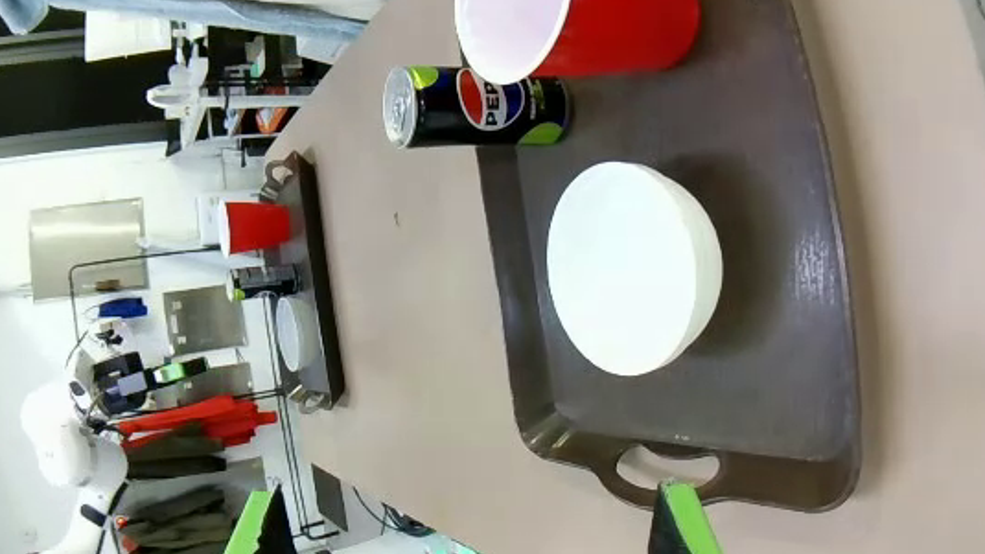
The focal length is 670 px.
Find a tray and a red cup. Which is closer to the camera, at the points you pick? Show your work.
Tray: at (764, 392), depth ≈ 33.2 cm
Red cup: at (249, 225), depth ≈ 100.6 cm
Compare the depths: 33.2 < 100.6
Closer: tray
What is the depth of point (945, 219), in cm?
23.0
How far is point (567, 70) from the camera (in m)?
0.303
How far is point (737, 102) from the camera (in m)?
0.318
